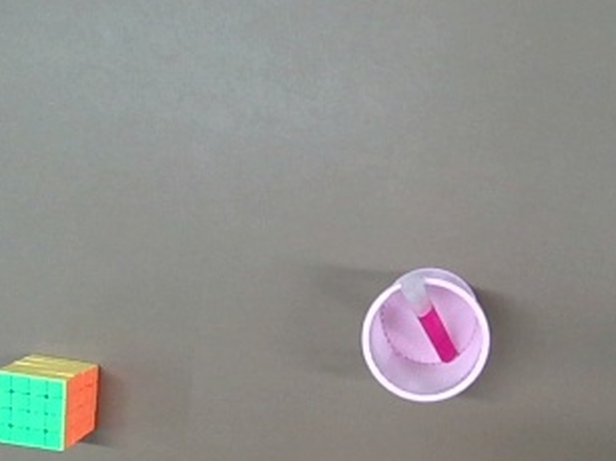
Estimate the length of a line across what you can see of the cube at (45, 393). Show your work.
Physical size ≈ 8.0 cm
Edges: (45, 355), (45, 447)
Size in the image = 447 - 355 = 92 px
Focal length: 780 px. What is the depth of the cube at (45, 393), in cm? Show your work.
Depth = focal length · physical size / size in the image = 780 · 8.0 / 92 = 67.8 cm
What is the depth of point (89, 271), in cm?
65.7
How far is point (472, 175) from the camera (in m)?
0.626
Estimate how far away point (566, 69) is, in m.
0.608
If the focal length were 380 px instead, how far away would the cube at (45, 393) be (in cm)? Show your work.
Depth = focal length · physical size / size in the image = 380 · 8.0 / 92 = 33.0 cm
